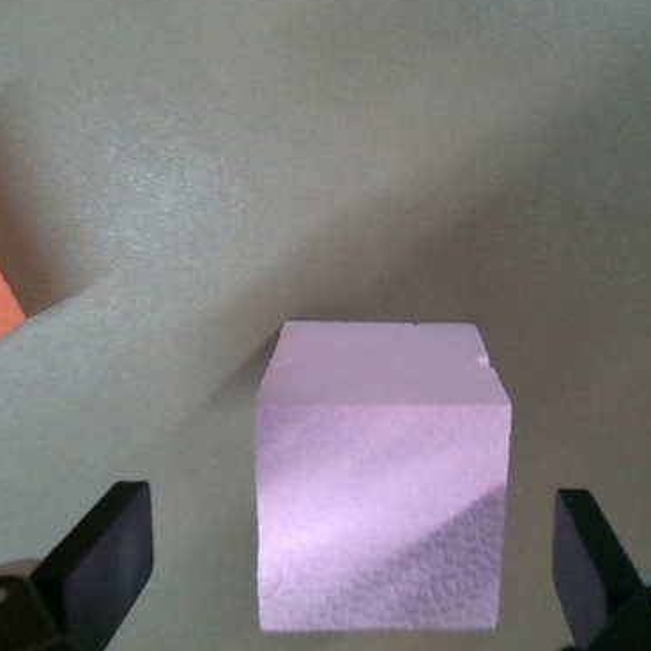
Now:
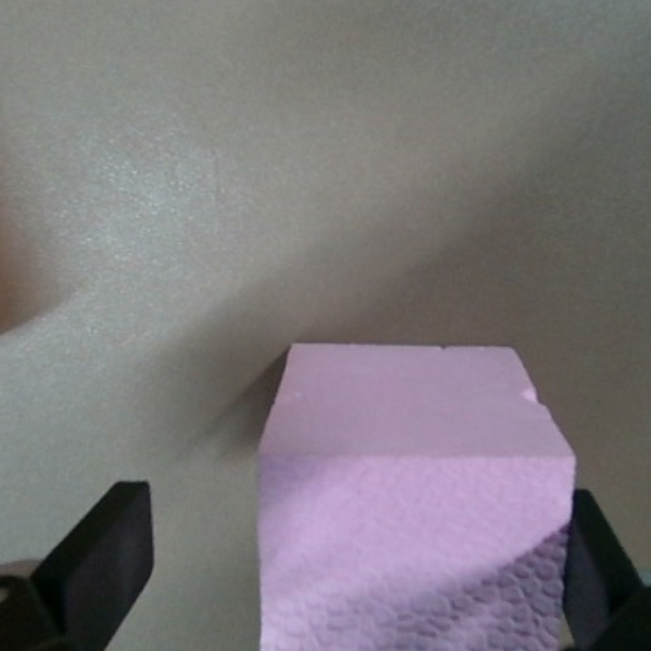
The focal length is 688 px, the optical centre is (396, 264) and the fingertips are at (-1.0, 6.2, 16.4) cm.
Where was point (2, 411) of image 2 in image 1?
[37, 380]
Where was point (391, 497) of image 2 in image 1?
[362, 437]
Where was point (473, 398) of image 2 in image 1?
[434, 363]
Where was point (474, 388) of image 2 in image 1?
[437, 355]
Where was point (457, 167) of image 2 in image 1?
[433, 168]
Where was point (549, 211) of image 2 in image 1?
[516, 205]
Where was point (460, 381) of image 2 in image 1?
[426, 350]
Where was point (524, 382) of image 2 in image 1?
[480, 351]
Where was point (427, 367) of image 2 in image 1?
[399, 339]
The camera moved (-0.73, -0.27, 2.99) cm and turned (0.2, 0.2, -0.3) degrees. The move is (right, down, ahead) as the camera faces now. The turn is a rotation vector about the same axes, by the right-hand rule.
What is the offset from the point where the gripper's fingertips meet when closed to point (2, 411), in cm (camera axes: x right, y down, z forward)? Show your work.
In image 1: (37, 380)
Lens distortion: small
Corrected for the turn = (37, 380) rotated by (-0.2, -0.2, 0.3) degrees = (33, 381)
Parallax in x = 33 - 2 = 31 px
Pixels from centre = 33 - 396 = -363 px
Depth = (focal length * move right - pixels from centre * move ahead) / parallax = (688 * (-0.73) - (-363) * 2.99) / 31 = (-502.24 - (-1085.37)) / 31 = 583.13 / 31 = 18.8 cm
Right of the camera = (x - centre x) * depth / focal length = (2 - 396) * 18.8 / 688 = -10.8 cm
Down from the camera = (y - centre y) * depth / focal length = (411 - 264) * 18.8 / 688 = 4.0 cm
Offset = (right, down, depth) - fingertips = (-10.8, 4.0, 18.8) - (-1.0, 6.2, 16.4) = (-9.8, -2.2, 2.4) cm
If I closed now, would that point be between the fingertips? no
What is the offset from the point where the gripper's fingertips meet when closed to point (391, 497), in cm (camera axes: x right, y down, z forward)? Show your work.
In image 1: (362, 437)
Lens distortion: small
Corrected for the turn = (362, 437) rotated by (-0.2, -0.2, 0.3) degrees = (359, 439)
Parallax in y = 439 - 497 = -58 px
Pixels from centre = 439 - 264 = 175 px
Depth = (focal length * move down - pixels from centre * move ahead) / parallax = (688 * (-0.27) - 175 * 2.99) / (-58) = (-185.76 - 523.25) / (-58) = -709.01 / (-58) = 12.2 cm
Right of the camera = (x - centre x) * depth / focal length = (391 - 396) * 12.2 / 688 = -0.1 cm
Down from the camera = (y - centre y) * depth / focal length = (497 - 264) * 12.2 / 688 = 4.1 cm
Offset = (right, down, depth) - fingertips = (-0.1, 4.1, 12.2) - (-1.0, 6.2, 16.4) = (0.9, -2.1, -4.2) cm
If I closed now, would that point be between the fingertips? no
